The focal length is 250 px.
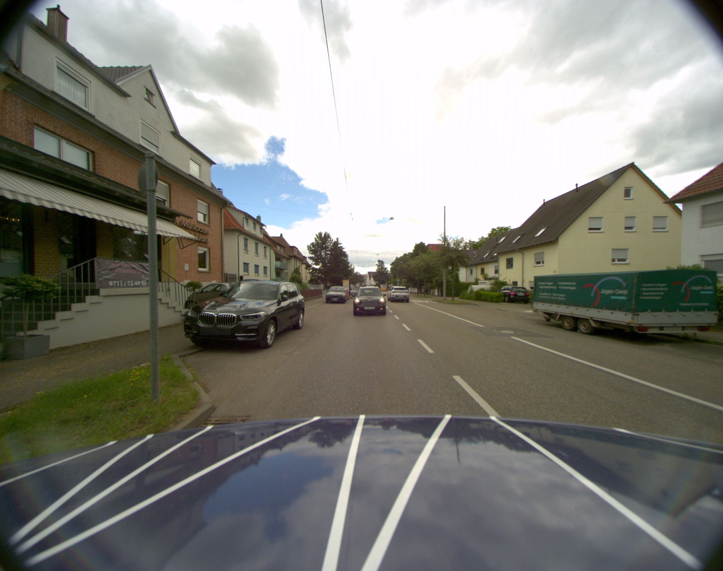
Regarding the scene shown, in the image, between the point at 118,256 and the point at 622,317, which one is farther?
the point at 118,256

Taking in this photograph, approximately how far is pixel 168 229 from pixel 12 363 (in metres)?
6.44

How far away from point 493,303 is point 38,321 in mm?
26160

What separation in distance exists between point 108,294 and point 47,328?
1.61 m

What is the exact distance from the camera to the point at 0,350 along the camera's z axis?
4.75m

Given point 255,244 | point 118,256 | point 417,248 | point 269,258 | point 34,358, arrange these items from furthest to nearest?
point 417,248 → point 269,258 → point 255,244 → point 118,256 → point 34,358

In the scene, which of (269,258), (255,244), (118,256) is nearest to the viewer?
(118,256)

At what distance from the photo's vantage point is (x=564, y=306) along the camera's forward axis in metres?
9.23

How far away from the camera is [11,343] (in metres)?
4.95

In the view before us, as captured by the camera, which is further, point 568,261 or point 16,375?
point 568,261

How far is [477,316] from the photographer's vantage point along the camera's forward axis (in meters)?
14.5

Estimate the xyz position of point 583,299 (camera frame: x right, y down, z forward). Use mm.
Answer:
(7331, 375, 8455)

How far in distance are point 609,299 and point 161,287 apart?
52.1 feet

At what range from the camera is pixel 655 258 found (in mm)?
21717

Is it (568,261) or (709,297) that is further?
(568,261)

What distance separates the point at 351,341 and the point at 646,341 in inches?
372

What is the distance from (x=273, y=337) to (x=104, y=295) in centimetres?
459

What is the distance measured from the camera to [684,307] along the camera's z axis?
22.4 feet

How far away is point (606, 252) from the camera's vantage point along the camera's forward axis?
21743mm

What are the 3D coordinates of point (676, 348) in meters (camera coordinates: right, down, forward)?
(8.96, 1.71, 7.25)

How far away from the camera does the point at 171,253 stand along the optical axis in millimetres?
11032

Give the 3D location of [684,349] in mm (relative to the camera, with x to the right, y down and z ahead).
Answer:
(8960, 1691, 7068)

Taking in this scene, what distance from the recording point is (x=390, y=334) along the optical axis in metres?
8.87
